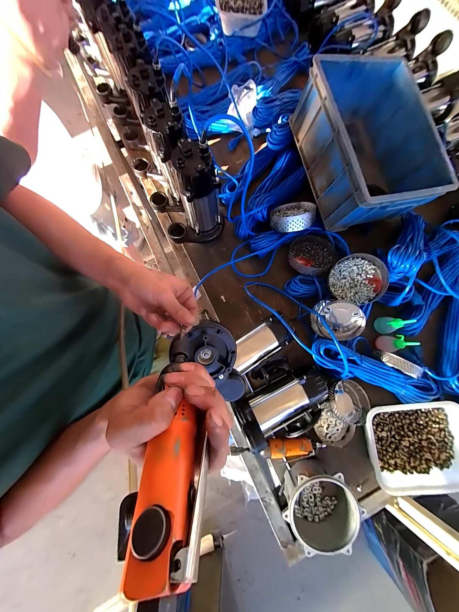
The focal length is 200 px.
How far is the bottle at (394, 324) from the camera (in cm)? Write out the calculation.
Opposite edges: (373, 323), (415, 322)
True span ≈ 11.7 cm
Apparent span = √((415 − 373)² + (323 − 322)²) = 42 px
Distance = focal length × true span / apparent span = 200 × 11.7 / 42 = 55.7 cm
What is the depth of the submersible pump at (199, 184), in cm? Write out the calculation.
Opposite edges: (196, 141), (195, 243)
True span ≈ 26.7 cm
Apparent span = √((196 − 195)² + (243 − 141)²) = 102 px
Distance = focal length × true span / apparent span = 200 × 26.7 / 102 = 52.4 cm
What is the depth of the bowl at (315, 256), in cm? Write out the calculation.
Opposite edges: (287, 256), (337, 256)
True span ≈ 15.1 cm
Apparent span = 337 − 287 = 50 px
Distance = focal length × true span / apparent span = 200 × 15.1 / 50 = 60.4 cm
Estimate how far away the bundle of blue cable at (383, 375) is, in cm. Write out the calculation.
Opposite edges: (311, 350), (439, 396)
True span ≈ 34.4 cm
Apparent span = √((439 − 311)² + (396 − 350)²) = 136 px
Distance = focal length × true span / apparent span = 200 × 34.4 / 136 = 50.6 cm
